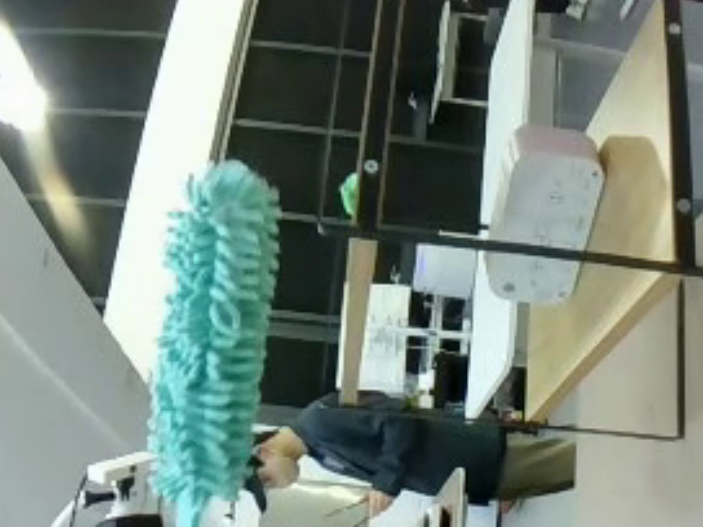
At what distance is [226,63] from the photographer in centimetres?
559.2

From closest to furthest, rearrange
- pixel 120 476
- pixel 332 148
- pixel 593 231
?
1. pixel 593 231
2. pixel 120 476
3. pixel 332 148

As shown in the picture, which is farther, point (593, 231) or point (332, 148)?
point (332, 148)

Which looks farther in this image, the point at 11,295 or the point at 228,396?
the point at 11,295

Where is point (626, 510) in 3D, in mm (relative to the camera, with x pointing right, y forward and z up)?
(298, 966, -265)

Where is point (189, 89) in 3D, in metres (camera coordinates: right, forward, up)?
(-0.973, 5.569, 1.057)

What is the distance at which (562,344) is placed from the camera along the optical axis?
69.4 centimetres

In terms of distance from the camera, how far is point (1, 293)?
3.326 m

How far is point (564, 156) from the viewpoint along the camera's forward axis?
63.7 cm

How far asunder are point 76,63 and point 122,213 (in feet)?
3.730

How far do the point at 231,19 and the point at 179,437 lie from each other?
17.315ft

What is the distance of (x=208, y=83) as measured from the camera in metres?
5.566

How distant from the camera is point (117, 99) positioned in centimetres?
578.8

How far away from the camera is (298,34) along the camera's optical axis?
219.43 inches

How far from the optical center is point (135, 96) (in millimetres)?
5778

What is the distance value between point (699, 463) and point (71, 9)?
602.3cm

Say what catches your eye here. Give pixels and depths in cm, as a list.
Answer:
- shelf (650, 197): 52.8 cm

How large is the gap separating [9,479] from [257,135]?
2652 mm
